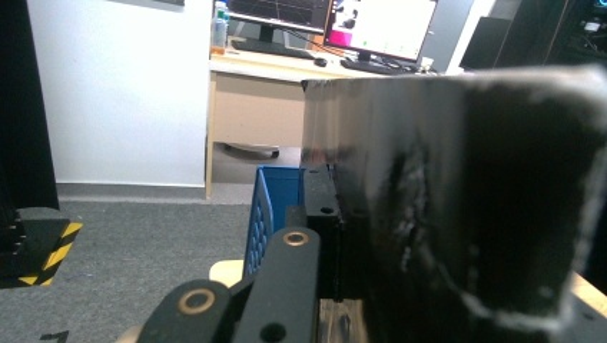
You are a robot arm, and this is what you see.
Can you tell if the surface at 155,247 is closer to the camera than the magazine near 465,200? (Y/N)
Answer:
N
